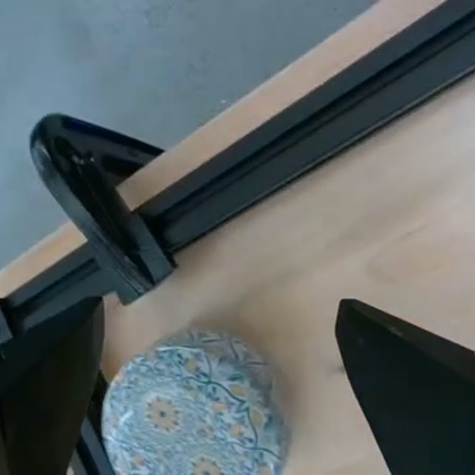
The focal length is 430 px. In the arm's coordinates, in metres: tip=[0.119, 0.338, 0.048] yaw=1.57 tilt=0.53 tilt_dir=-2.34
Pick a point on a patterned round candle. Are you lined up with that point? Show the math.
Patterned round candle: at (191, 404)
Going straight down, the gripper lands at: (264, 293)
Offset right in the picture ≈ -0.018 m
Offset up in the picture ≈ -0.033 m
Picture right, in the arm's axes = (cos(yaw), sin(yaw)) = (cos(1.57), sin(1.57)) = (0.001, 1.000)
Picture up, in the arm's axes = (-sin(yaw), cos(yaw)) = (-1.000, 0.001)
Move = offset right * picture right + offset up * picture up = -0.018 * (0.001, 1.000) + (-0.033) * (-1.000, 0.001) = (0.033, -0.018) m
Target = tip + move = (0.119, 0.338) + (0.033, -0.018) = (0.152, 0.320) m
Length of the move = sqrt(0.033^2 + (-0.018)^2) = 0.038 m
Lined up (within 0.02 m)? 0.038 >= 0.02, so no
